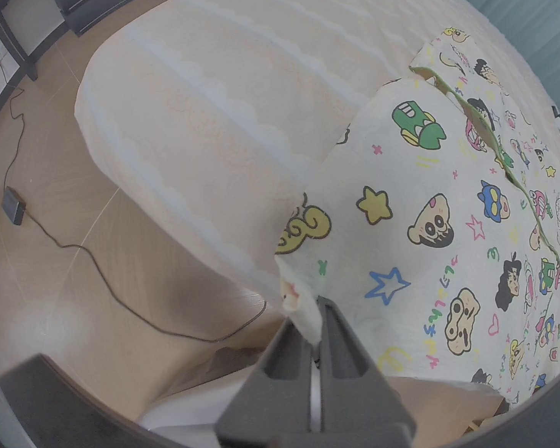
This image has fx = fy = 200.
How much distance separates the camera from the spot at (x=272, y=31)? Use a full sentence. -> Looking through the camera, the spot at (x=272, y=31) is about 13 centimetres away.
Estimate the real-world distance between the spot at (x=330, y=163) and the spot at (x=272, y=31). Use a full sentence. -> Between the spot at (x=330, y=163) and the spot at (x=272, y=31), the distance is 14 centimetres.
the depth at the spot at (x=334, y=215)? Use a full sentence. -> The distance between the lens and the spot at (x=334, y=215) is 11 centimetres.
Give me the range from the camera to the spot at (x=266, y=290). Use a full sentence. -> The z-distance from the camera to the spot at (x=266, y=290) is 14 centimetres.
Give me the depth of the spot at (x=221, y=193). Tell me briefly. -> The spot at (x=221, y=193) sits 12 centimetres from the camera.
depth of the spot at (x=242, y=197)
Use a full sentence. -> The distance from the camera to the spot at (x=242, y=197) is 12 centimetres.
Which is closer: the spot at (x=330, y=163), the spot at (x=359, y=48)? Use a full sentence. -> Of the spot at (x=330, y=163) and the spot at (x=359, y=48), the camera is closer to the spot at (x=330, y=163).
